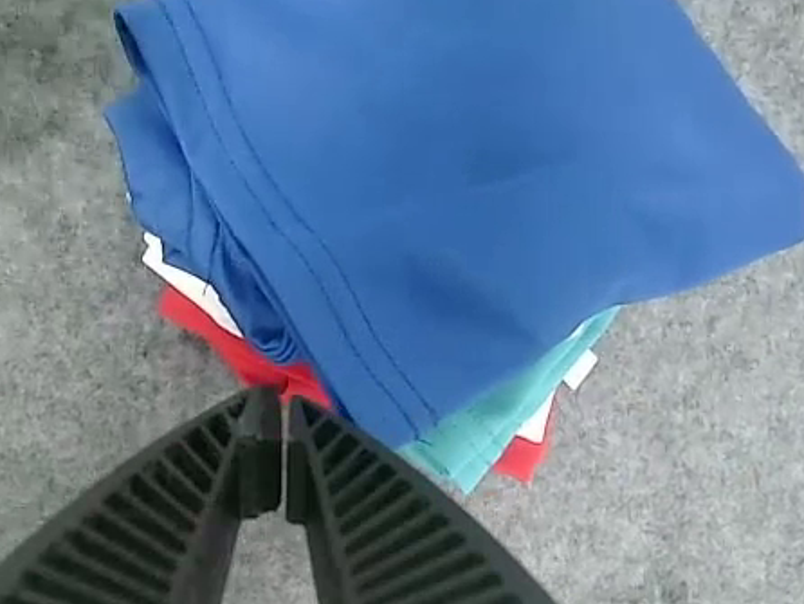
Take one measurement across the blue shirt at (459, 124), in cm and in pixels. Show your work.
Physical span: about 16.8 cm
Edges: (185, 266), (682, 10)
Apparent span = sqrt((682 - 185)^2 + (266 - 10)^2) = 559 px
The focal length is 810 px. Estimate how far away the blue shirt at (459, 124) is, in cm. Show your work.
Depth = focal length * physical span / apparent span = 810 * 16.8 / 559 = 24.3 cm
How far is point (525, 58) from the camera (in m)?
0.239
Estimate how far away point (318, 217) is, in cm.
21.6
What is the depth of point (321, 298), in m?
0.207
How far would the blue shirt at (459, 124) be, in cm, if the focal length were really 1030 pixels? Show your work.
Depth = focal length * physical span / apparent span = 1030 * 16.8 / 559 = 31.0 cm
